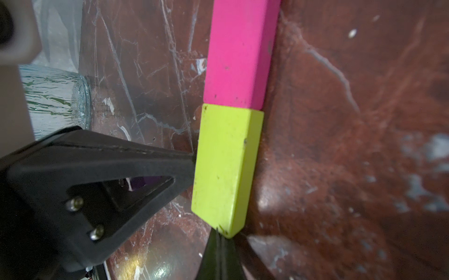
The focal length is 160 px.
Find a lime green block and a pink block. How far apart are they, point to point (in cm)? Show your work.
Lime green block: pixel (231, 125), depth ≈ 7.3 cm
Pink block: pixel (244, 19), depth ≈ 6.7 cm
Difference in the image plane ≈ 4.2 cm
Depth difference = 7.3 - 6.7 = 0.6 cm
Distance = √(difference in the image plane² + depth difference²) = √(4.2² + 0.6²) = 4.2 cm
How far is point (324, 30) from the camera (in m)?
0.061
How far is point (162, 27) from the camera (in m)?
0.132
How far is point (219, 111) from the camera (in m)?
0.076
